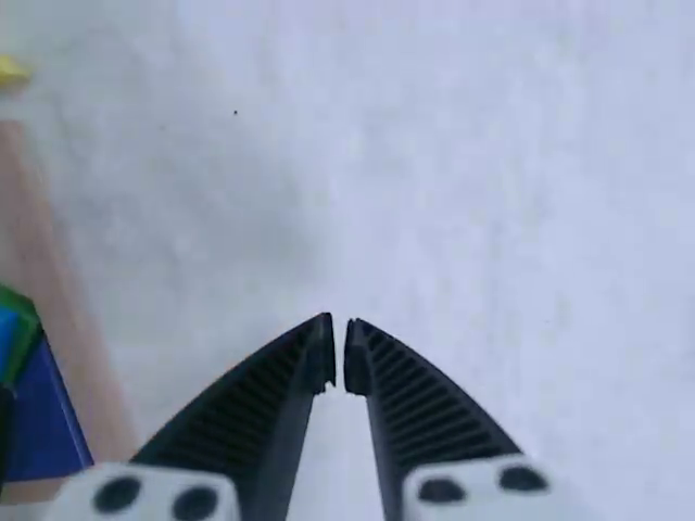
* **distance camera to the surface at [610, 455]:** 0.164 metres
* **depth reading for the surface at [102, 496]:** 0.073 metres
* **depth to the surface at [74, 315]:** 0.145 metres
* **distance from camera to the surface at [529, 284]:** 0.148 metres
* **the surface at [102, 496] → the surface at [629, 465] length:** 0.162 metres
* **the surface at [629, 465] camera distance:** 0.165 metres
